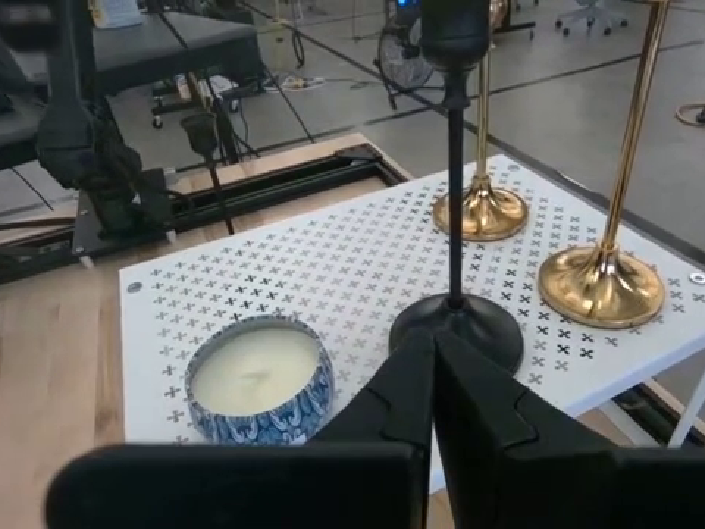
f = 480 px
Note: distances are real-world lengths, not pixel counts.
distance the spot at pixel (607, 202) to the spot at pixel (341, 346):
2.16 metres
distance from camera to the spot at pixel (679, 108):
2.76 metres
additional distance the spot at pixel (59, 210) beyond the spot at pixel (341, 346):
0.49 metres
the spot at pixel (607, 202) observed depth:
2.06 metres
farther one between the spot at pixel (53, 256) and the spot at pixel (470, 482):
The spot at pixel (53, 256)
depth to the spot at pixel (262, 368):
0.20 metres
